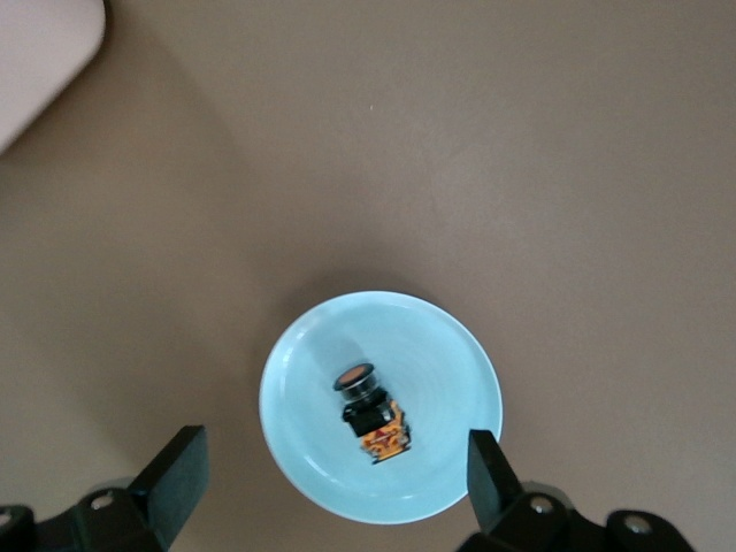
Operator: What depth would a depth sensor at the camera report for the switch located at (370, 411)?
Robot: It's roughly 323 millimeters from the lens.
Operator: How far off is the plate located at (305, 374) from whoever took this picture?
Robot: I'd estimate 344 millimeters.
Operator: What's the camera depth reading for the point at (119, 420)?
Robot: The point at (119, 420) sits about 371 millimeters away.
Operator: Find the real distance, not the image one, between the point at (657, 183) and the switch located at (370, 411).
Robot: Close to 261 millimeters.
